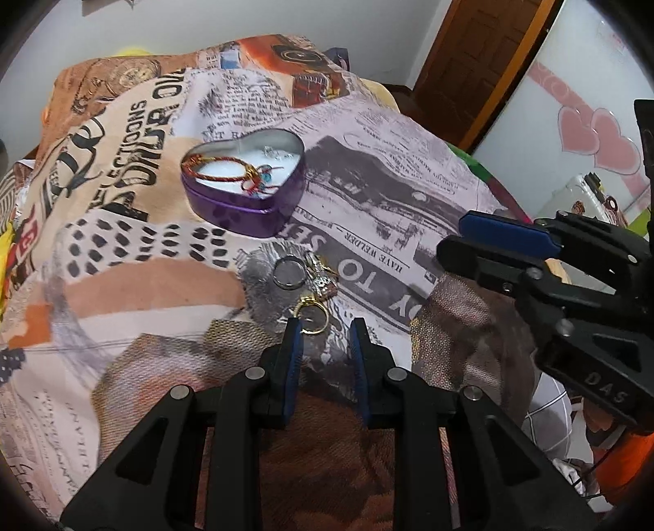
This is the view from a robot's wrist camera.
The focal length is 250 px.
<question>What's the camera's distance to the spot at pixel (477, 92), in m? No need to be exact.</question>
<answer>Its depth is about 1.21 m.</answer>
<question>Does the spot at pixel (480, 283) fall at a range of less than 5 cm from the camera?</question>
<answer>no</answer>
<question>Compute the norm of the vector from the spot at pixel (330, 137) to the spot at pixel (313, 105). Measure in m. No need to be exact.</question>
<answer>I'd say 0.10 m.</answer>
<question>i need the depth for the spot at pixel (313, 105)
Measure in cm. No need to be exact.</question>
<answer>29 cm, roughly.</answer>
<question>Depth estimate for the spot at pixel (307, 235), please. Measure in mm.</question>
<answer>The camera is 169 mm from the spot at pixel (307, 235).</answer>
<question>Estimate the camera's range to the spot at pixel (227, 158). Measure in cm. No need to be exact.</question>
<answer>18 cm, roughly.</answer>
